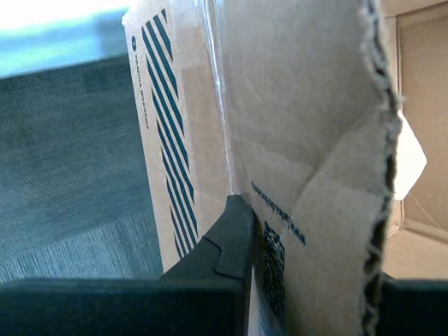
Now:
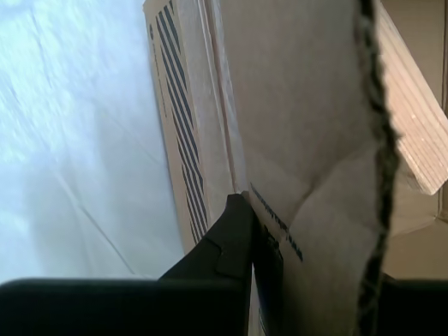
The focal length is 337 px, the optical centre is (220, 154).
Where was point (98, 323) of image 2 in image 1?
on the gripper
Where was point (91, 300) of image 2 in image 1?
on the gripper
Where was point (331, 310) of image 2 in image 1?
on the gripper
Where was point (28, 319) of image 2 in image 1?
on the gripper
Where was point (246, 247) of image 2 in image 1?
on the gripper
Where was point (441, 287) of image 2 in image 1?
on the gripper
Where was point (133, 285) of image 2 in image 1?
on the gripper
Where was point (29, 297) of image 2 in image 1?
on the gripper
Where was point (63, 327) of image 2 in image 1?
on the gripper
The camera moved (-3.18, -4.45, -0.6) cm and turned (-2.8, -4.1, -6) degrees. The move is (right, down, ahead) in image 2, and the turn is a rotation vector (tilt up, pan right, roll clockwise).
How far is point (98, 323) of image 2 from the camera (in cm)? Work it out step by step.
In image 1: it moves with the camera, so can't triangulate
Estimated depth ~ 3.4 cm
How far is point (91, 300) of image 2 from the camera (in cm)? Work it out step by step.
In image 1: it moves with the camera, so can't triangulate
Estimated depth ~ 3.3 cm
